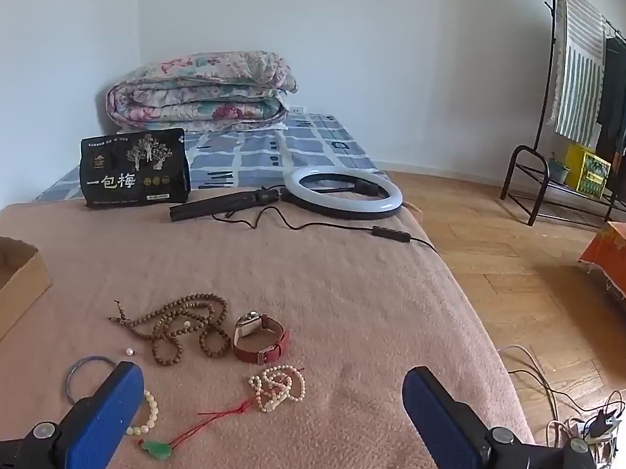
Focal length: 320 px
If this photo were mirrored horizontally, which would appear on the right, the red-strap watch seen at (x=251, y=322) or the green pendant seen at (x=156, y=449)?
Answer: the green pendant
To crop the green pendant seen at (x=156, y=449) out of this picture while leaving the red-strap watch seen at (x=251, y=322) in, which edge, left or right, should the crop come from?
Answer: left
With y pointing up, when moving the mouse from the green pendant seen at (x=156, y=449) to the red-strap watch seen at (x=251, y=322), is the vertical offset positive or negative?
Answer: positive
